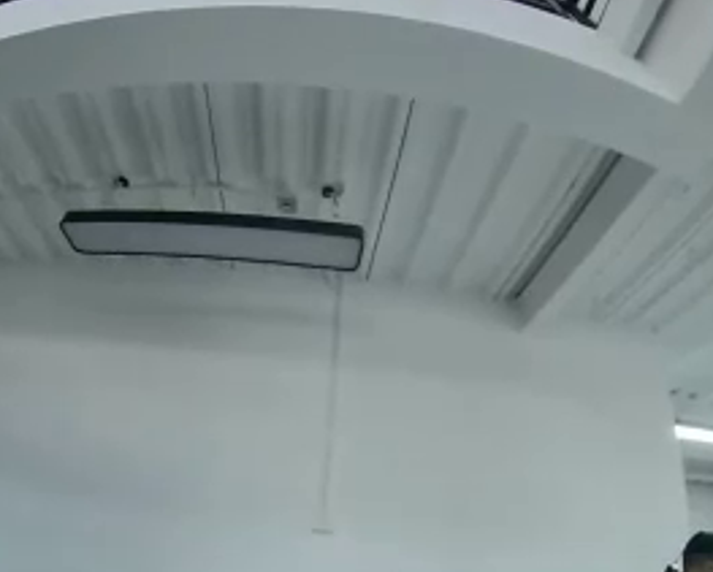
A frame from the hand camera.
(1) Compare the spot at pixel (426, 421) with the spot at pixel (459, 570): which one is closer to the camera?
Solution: The spot at pixel (459, 570)
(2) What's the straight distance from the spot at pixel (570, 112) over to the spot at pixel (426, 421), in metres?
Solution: Approx. 1.26 metres
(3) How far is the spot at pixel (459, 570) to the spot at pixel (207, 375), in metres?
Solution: Approx. 1.35 metres
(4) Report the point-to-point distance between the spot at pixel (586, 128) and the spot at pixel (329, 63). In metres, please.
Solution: Approx. 0.75 metres
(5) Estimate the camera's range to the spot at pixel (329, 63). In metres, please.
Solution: Approx. 1.11 metres
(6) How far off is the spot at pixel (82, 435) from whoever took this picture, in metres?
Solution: Approx. 1.42 metres
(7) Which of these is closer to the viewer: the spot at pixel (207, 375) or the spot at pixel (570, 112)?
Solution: The spot at pixel (570, 112)
